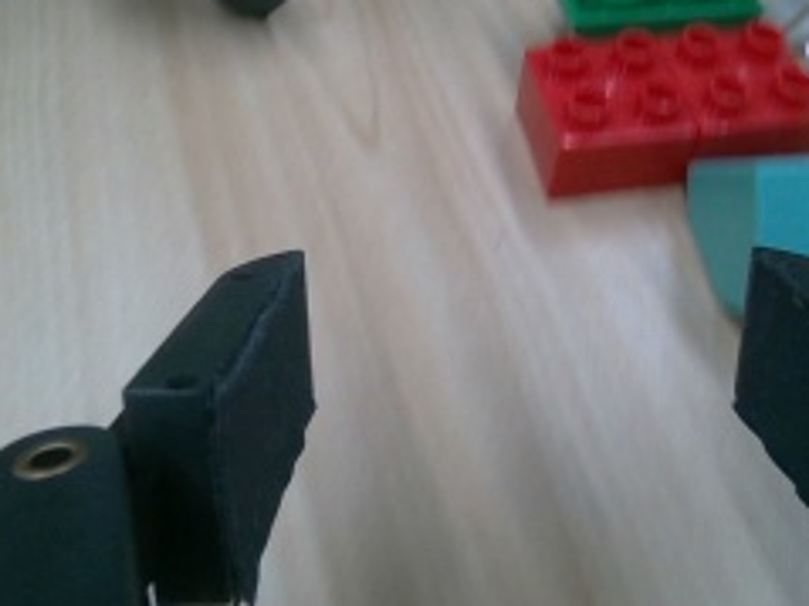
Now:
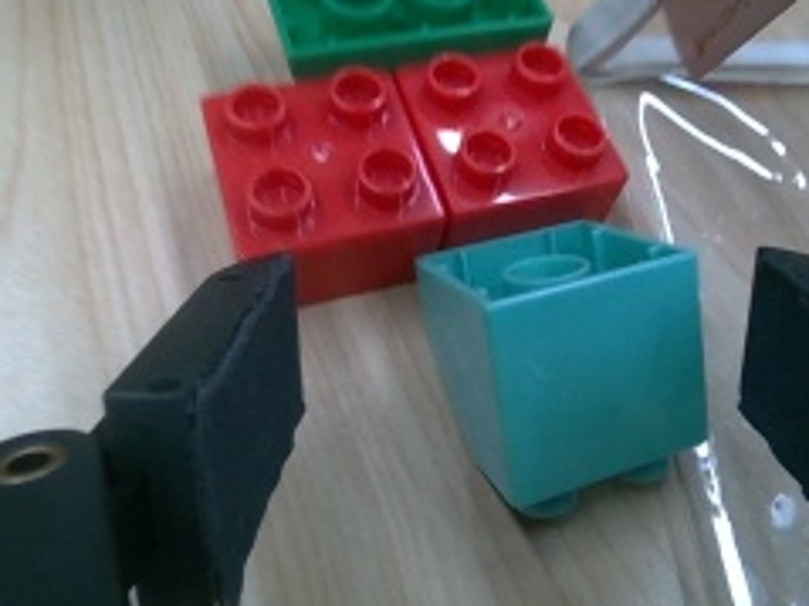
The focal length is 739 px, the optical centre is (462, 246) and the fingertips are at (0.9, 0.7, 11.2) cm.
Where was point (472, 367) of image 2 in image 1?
[731, 232]
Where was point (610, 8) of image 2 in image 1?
out of view
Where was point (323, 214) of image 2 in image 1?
[618, 123]
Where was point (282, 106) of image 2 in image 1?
[582, 55]
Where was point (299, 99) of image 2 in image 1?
[595, 51]
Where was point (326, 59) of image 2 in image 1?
[604, 27]
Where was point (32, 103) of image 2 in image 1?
[377, 65]
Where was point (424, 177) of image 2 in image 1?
[685, 106]
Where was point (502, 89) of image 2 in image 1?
[735, 51]
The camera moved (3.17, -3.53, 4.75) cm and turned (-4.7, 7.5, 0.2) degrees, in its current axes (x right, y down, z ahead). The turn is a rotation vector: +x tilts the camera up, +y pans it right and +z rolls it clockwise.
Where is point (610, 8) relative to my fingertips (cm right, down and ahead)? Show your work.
Same point in image 1: out of view, so can't triangulate
Depth: about 14.4 cm
Right of the camera = (x - centre x) * depth / focal length = (610 - 462) * 14.4 / 739 = 2.9 cm
Down from the camera = (y - centre y) * depth / focal length = (8 - 246) * 14.4 / 739 = -4.6 cm
Offset = (right, down, depth) - fingertips = (2.9, -4.6, 14.4) - (0.9, 0.7, 11.2) = (2.0, -5.3, 3.2) cm
Is that point where the fingertips would close? no
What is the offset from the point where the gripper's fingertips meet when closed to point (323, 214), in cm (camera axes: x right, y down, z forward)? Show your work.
Same point in image 1: (618, 123)
Lens distortion: small
Corrected for the turn = (618, 123) rotated by (4.7, -7.5, -0.2) degrees = (520, 62)
Parallax in x = 520 - 323 = 197 px
Pixels from centre = 520 - 462 = 58 px
Depth = (focal length * move right - pixels from centre * move ahead) / parallax = (739 * 3.17 - 58 * 4.75) / 197 = (2342.63 - 275.5) / 197 = 2067.13 / 197 = 10.5 cm
Right of the camera = (x - centre x) * depth / focal length = (323 - 462) * 10.5 / 739 = -2.0 cm
Down from the camera = (y - centre y) * depth / focal length = (214 - 246) * 10.5 / 739 = -0.5 cm
Offset = (right, down, depth) - fingertips = (-2.0, -0.5, 10.5) - (0.9, 0.7, 11.2) = (-2.9, -1.2, -0.7) cm
Is that point where the fingertips would close? maybe
